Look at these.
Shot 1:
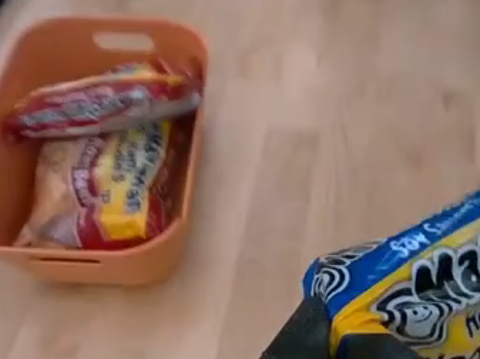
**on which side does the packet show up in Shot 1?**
left

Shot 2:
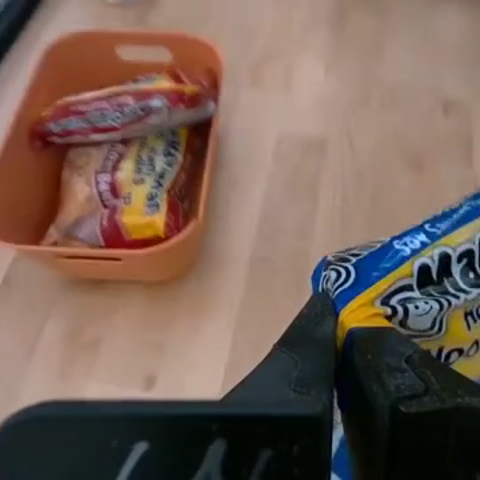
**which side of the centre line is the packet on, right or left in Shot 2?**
left

